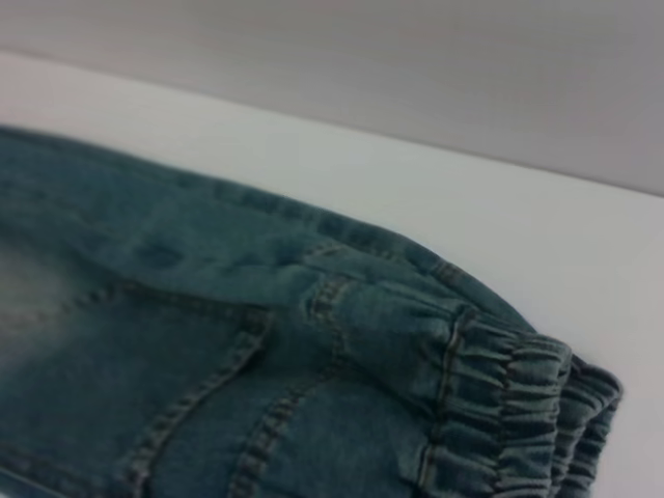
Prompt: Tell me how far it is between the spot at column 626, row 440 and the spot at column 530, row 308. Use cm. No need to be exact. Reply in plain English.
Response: The direct distance between the spot at column 626, row 440 and the spot at column 530, row 308 works out to 7 centimetres.

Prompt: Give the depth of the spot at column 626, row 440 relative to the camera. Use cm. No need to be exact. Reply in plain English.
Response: The camera sees the spot at column 626, row 440 at a depth of 26 centimetres.

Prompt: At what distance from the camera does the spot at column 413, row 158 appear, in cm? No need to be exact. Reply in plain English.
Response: Looking through the camera, the spot at column 413, row 158 is about 37 centimetres away.

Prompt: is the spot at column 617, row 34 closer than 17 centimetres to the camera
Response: no

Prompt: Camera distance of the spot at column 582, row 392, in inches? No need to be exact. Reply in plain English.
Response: In camera coordinates, the spot at column 582, row 392 has a depth of 10 inches.

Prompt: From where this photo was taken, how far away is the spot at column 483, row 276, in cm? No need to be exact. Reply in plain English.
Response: The depth of the spot at column 483, row 276 is 31 centimetres.

